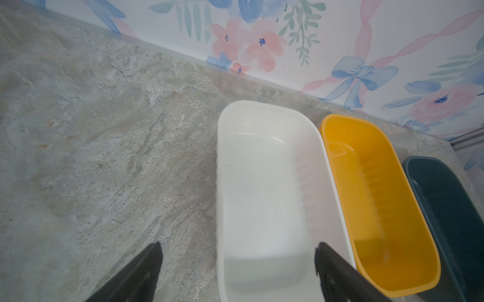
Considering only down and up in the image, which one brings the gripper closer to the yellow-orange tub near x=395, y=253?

down

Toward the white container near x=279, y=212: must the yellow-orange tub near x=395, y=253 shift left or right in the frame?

left

